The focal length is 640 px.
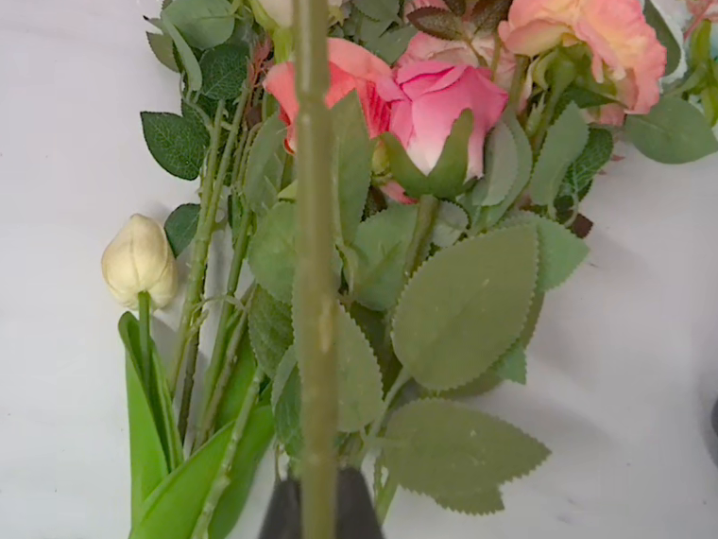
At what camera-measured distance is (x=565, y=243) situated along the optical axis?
0.256 meters

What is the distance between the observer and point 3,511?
277 millimetres

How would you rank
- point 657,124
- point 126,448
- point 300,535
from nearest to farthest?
point 300,535, point 126,448, point 657,124

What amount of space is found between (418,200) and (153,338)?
5.44 inches

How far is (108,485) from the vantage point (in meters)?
0.284

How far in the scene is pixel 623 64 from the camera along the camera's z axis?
0.271m

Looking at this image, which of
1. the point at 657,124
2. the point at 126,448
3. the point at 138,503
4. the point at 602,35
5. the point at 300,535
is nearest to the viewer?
the point at 300,535

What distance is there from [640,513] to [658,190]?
0.159 meters

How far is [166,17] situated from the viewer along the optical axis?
335 mm

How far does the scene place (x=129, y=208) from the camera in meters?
0.342

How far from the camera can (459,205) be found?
0.274 m

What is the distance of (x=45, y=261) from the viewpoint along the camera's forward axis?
327 millimetres

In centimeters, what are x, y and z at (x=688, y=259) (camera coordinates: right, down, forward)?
(16.7, -0.8, 34.2)

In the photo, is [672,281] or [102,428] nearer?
[102,428]

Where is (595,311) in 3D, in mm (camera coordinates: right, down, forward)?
(114, 16, 327)

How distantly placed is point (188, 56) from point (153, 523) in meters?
0.207

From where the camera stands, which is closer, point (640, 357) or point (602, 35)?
point (602, 35)

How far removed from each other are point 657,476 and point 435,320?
0.407ft

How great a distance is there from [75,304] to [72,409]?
0.050 meters

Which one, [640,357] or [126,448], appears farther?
[640,357]

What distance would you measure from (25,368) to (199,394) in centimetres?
8.9

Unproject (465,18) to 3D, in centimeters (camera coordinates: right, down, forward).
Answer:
(5.2, -11.7, 30.4)

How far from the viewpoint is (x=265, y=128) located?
0.308 m
